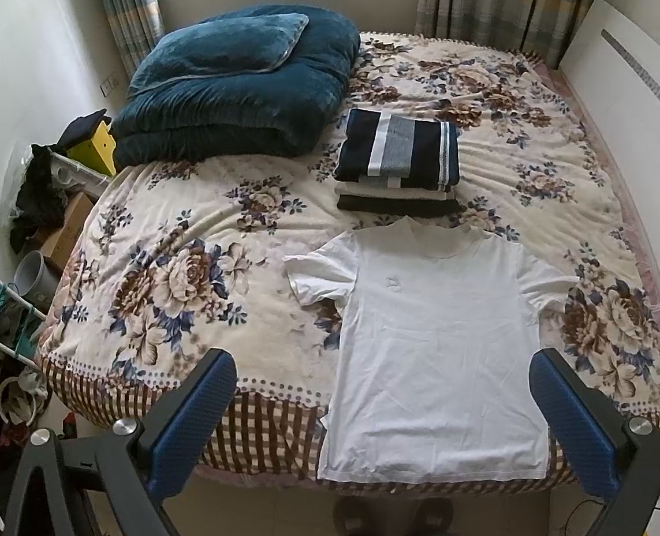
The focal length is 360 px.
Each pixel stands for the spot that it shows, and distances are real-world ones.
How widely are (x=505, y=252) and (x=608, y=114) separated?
0.849 metres

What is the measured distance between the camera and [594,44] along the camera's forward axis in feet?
3.196

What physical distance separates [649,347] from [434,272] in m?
0.622

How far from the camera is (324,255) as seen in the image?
81.2 cm

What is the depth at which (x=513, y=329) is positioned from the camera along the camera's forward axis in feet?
2.224

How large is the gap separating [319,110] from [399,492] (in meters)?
0.943

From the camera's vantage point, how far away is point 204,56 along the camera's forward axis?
95.0cm

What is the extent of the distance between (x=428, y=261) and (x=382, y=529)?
80.5 centimetres

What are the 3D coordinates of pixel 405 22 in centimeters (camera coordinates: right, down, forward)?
(33.8, -125.1, 144.5)

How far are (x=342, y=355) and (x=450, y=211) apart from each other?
45.7 cm

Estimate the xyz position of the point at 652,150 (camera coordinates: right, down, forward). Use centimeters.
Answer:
(101.6, -36.6, 72.2)

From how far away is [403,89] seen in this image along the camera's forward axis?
1104 millimetres

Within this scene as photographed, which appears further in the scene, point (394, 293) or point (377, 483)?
point (394, 293)

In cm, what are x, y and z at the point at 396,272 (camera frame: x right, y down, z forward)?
(14.8, 1.0, 78.0)

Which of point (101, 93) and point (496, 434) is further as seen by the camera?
point (101, 93)

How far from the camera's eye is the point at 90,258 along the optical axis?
2.874 feet

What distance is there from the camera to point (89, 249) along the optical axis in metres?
0.895

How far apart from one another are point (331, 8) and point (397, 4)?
0.340 metres

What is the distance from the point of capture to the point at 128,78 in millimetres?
1736

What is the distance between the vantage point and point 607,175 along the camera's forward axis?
0.873m

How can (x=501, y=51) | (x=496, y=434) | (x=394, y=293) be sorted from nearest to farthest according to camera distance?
(x=496, y=434) < (x=394, y=293) < (x=501, y=51)

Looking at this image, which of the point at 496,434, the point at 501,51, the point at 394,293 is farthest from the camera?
the point at 501,51
